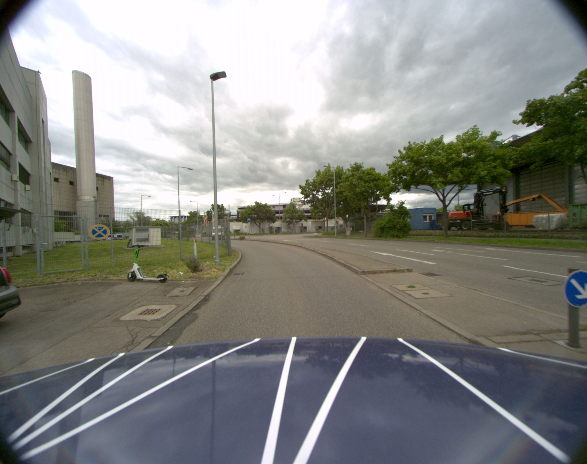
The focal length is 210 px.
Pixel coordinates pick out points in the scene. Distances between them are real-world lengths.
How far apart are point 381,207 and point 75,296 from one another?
70.5 meters

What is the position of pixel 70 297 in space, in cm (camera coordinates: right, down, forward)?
(-582, 164, 535)

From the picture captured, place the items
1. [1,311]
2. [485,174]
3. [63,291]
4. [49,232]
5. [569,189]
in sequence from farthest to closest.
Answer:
[569,189], [485,174], [49,232], [63,291], [1,311]

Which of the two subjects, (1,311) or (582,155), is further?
(582,155)

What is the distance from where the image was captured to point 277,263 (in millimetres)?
10563

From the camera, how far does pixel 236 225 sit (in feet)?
231

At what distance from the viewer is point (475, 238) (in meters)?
18.6

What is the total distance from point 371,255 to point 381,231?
14.3m

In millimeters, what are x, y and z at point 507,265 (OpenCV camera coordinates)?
(8388, 1216, 8116)

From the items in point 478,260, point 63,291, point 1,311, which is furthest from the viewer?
point 478,260

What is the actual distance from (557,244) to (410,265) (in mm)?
10556

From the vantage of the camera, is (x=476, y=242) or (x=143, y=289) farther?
(x=476, y=242)

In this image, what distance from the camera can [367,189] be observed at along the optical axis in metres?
25.0

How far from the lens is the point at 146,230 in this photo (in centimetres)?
1791

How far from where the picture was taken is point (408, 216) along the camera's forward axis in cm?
2345

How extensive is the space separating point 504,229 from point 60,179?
122m

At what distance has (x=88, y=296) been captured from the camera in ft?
17.9

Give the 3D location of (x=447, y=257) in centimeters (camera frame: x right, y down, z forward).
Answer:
(759, 115, 1027)

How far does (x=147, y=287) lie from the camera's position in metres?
6.27

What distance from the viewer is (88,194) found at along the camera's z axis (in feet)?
262

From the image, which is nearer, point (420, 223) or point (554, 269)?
point (554, 269)

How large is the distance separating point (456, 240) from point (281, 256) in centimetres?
1513

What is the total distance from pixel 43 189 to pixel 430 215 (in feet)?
150
